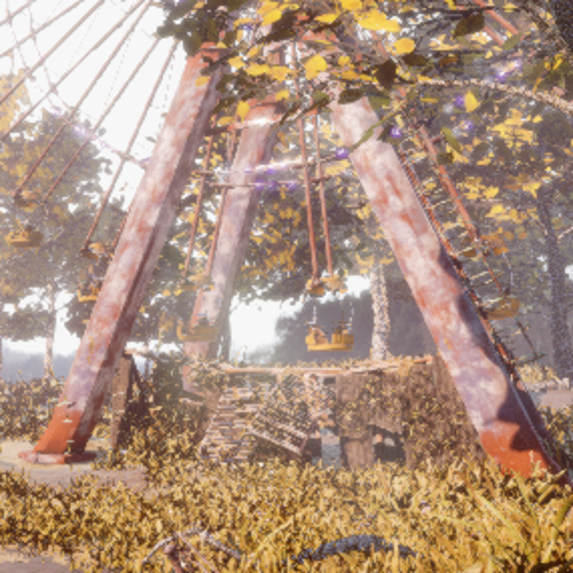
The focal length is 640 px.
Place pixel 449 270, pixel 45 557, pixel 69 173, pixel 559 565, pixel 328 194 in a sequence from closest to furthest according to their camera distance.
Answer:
pixel 559 565 → pixel 45 557 → pixel 449 270 → pixel 328 194 → pixel 69 173

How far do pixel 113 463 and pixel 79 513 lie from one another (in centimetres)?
517

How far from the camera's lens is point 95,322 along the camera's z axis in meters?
23.1

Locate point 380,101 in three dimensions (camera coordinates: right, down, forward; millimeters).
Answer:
(1698, -3560, 12402)

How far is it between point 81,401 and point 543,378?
52255 millimetres

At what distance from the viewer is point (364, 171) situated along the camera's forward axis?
68.9 feet

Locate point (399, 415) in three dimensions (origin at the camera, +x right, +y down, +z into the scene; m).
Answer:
(3.17, 3.76, 21.53)

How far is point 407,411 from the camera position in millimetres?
21801

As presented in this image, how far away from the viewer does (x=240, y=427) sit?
2197 cm

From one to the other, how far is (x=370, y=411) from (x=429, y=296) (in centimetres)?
463

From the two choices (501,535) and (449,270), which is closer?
(501,535)

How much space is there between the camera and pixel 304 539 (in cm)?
1083

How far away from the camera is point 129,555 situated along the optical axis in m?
11.6

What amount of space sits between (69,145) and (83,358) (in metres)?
42.4

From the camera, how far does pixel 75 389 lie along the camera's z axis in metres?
22.8

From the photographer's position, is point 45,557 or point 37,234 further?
point 37,234

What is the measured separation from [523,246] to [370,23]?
77.8 metres

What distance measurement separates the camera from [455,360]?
18997 mm

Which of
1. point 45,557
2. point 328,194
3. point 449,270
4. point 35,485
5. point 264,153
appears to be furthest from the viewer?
point 328,194

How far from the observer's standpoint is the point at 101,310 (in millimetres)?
23134

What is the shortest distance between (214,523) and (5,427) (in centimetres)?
1814

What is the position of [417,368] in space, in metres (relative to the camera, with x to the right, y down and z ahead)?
(3.80, 2.39, 21.86)

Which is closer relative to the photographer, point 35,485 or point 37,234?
point 35,485
